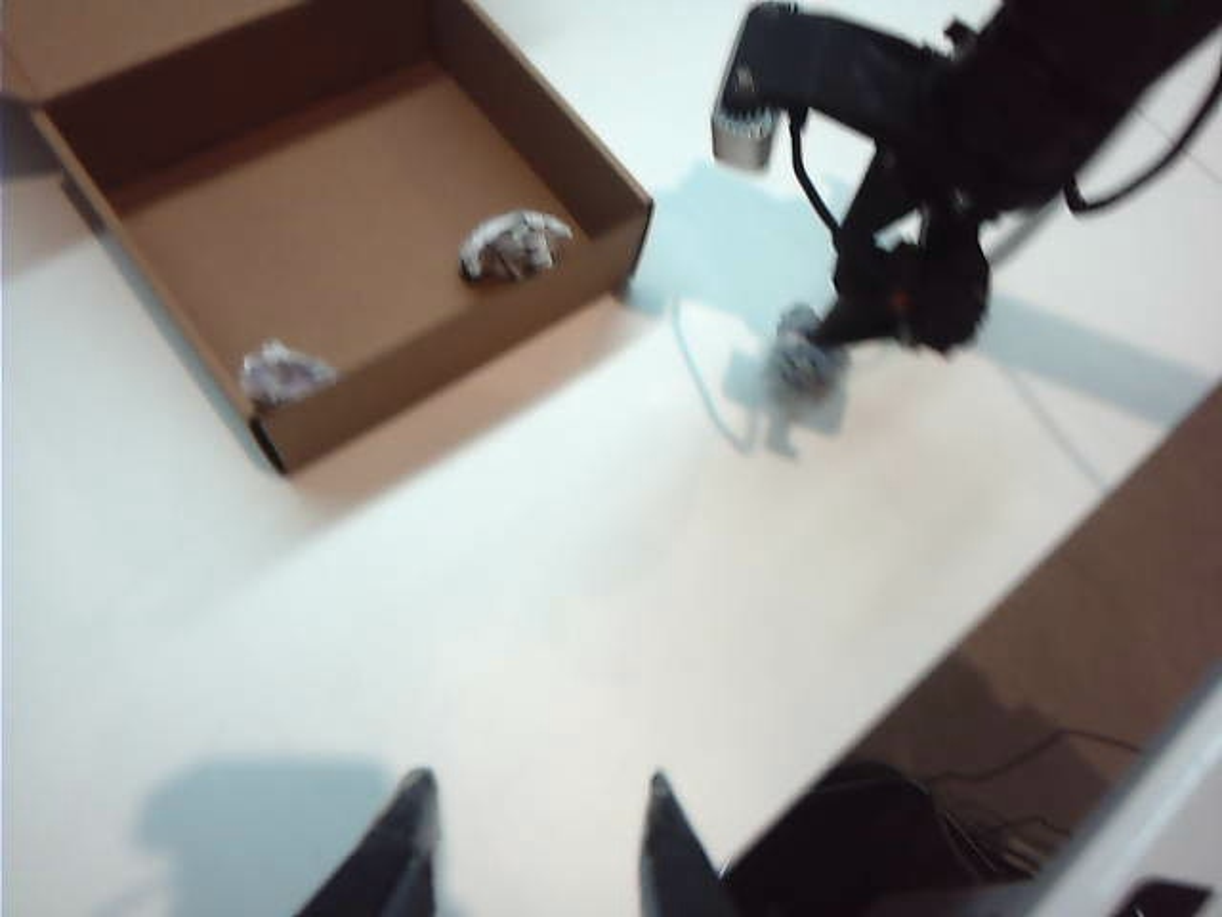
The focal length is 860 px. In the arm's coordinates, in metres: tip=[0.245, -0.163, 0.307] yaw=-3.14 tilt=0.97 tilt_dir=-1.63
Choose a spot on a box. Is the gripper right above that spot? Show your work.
Box: pixel (294, 163)
Where the gripper would land: (527, 868)
Gap right in the image ~ -0.144 m
Gap up in the image ~ 0.331 m
Image right, in the arm's axes = (cos(yaw), sin(yaw)) = (cos(-3.14), sin(-3.14)) = (-1.000, -0.002)
Image up, in the arm's axes = (-sin(yaw), cos(yaw)) = (0.002, -1.000)
Move = gap right * image right + gap up * image up = -0.144 * (-1.000, -0.002) + 0.331 * (0.002, -1.000) = (0.145, -0.331) m
Goal = tip + move = (0.245, -0.163) + (0.145, -0.331) = (0.390, -0.494) m
Distance to move = sqrt(0.145**2 + (-0.331)**2) = 0.361 m
Lined up (within 0.02 m)? 0.361 >= 0.02, so no
